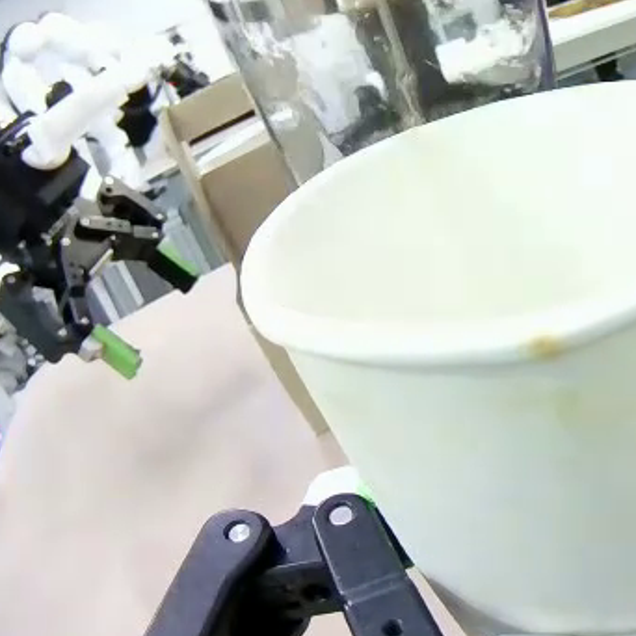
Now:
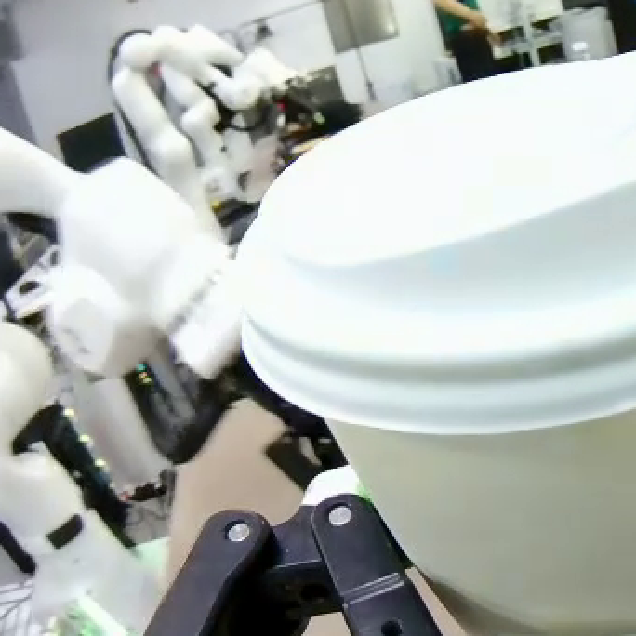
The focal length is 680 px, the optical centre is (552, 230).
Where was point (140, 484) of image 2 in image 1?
hidden
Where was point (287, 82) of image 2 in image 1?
[175, 58]
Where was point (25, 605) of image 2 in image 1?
out of view
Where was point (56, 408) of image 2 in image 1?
out of view
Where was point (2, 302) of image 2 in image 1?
out of view
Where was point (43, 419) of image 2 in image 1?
out of view
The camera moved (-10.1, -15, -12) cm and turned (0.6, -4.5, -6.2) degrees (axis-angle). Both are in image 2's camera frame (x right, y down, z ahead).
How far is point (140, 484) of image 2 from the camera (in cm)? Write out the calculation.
Match in image 1: hidden, so can't triangulate
Estimated depth ≈ 218.5 cm
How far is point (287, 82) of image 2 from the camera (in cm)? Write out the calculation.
Match in image 1: (175, 58)
Lens distortion: too large to triangulate
Estimated depth ≈ 204.2 cm
